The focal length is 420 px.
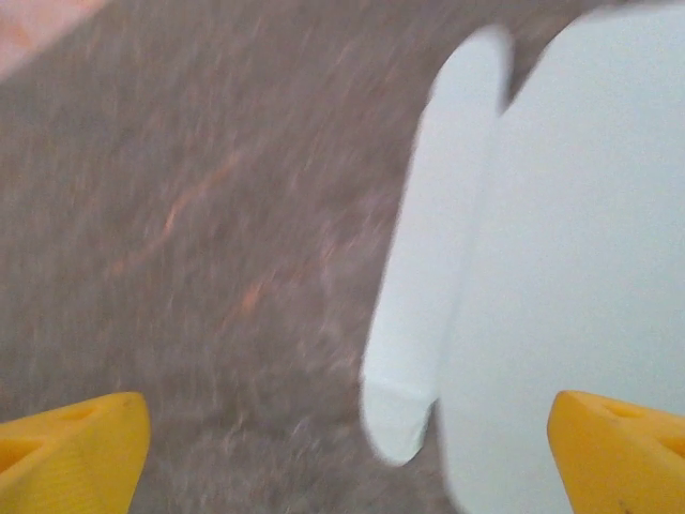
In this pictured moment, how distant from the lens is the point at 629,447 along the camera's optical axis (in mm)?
68

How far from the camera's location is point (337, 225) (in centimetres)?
24.3

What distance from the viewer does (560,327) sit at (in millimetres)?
173

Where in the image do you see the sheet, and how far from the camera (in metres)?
(557, 269), 0.177 metres

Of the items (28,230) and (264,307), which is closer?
(264,307)

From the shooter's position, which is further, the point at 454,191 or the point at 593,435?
the point at 454,191

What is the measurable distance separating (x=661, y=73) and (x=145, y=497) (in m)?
0.389

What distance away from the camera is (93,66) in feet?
1.495

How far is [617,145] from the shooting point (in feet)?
0.566

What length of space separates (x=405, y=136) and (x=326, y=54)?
0.089 m

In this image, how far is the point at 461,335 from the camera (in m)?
0.194

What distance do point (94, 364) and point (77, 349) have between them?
35 mm

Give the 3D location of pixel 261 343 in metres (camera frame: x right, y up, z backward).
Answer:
(-0.053, -0.056, -0.260)

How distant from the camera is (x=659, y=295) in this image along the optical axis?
0.157m

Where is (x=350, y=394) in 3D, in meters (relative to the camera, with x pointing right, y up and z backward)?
(0.002, -0.074, -0.221)

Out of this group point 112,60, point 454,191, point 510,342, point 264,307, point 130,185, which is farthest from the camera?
point 112,60

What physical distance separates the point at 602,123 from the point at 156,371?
0.319 meters

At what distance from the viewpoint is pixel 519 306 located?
0.183m
